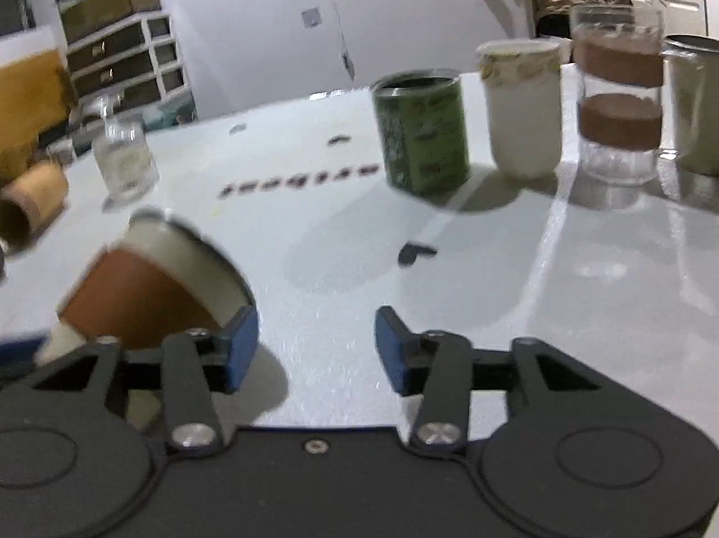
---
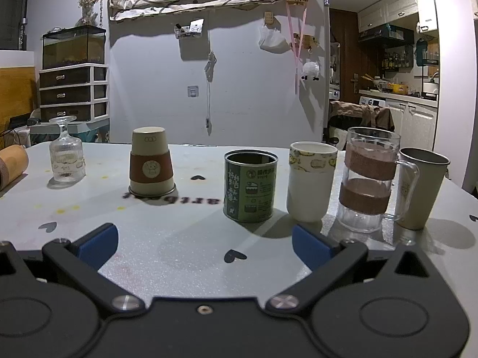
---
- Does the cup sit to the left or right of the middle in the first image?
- right
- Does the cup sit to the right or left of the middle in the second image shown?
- right
